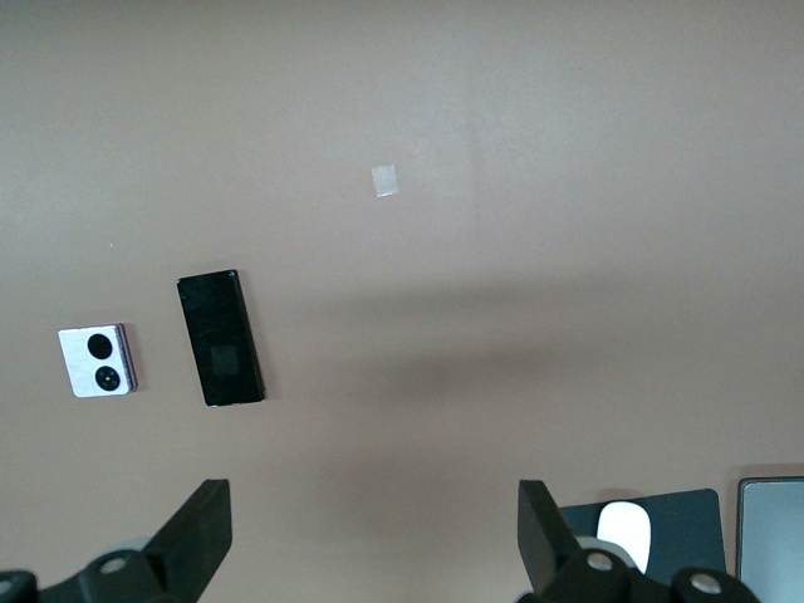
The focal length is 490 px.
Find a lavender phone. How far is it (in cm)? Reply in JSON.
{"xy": [94, 362], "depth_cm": 57.8}
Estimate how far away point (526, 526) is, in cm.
13.8
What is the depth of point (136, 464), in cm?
61.4
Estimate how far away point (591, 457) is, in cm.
55.2
